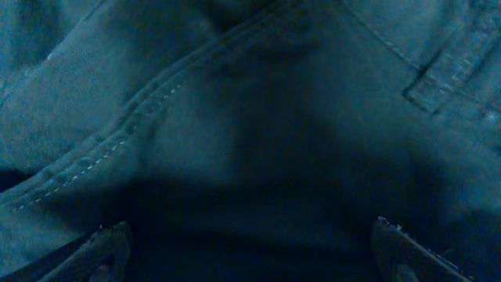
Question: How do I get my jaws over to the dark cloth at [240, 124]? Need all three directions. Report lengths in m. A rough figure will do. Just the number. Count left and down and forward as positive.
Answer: (0.00, -0.03, 0.04)

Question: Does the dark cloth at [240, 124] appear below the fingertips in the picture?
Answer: no

